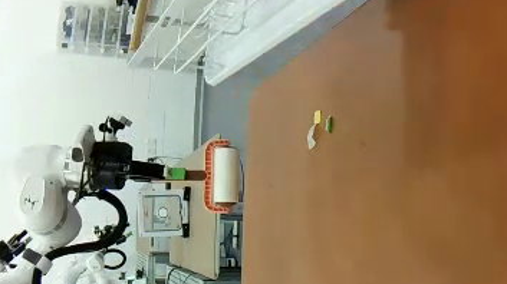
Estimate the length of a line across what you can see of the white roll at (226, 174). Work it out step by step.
Actual span ≈ 10.0 cm
Opposite edges: (226, 148), (226, 202)
Apparent span = 202 − 148 = 54 px
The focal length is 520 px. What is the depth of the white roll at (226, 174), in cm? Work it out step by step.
Depth = focal length × actual span ÷ apparent span = 520 × 10.0 ÷ 54 = 96.3 cm
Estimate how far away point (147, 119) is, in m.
3.432
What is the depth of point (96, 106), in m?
3.295
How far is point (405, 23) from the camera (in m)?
0.690
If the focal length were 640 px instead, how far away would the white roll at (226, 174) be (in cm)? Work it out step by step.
Depth = focal length × actual span ÷ apparent span = 640 × 10.0 ÷ 54 = 118.5 cm
